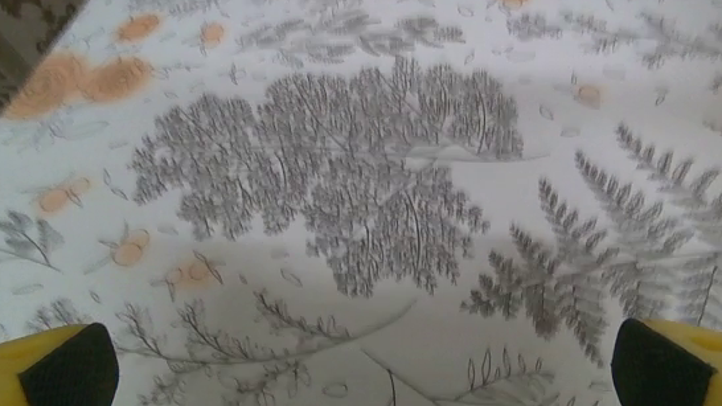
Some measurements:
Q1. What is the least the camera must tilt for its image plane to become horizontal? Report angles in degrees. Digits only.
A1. 33

